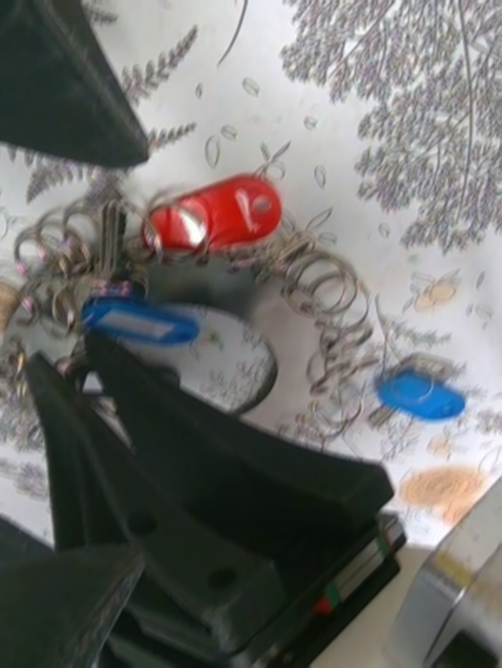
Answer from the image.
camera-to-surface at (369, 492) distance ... 0.185 meters
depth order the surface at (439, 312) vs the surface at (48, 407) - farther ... the surface at (439, 312)
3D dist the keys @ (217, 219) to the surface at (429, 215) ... 0.072 meters
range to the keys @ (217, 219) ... 0.217 meters
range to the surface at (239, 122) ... 0.197 meters
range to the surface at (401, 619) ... 0.136 meters
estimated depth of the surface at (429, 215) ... 0.227 meters
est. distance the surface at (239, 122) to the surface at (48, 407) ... 0.111 meters
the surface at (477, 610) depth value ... 0.121 meters
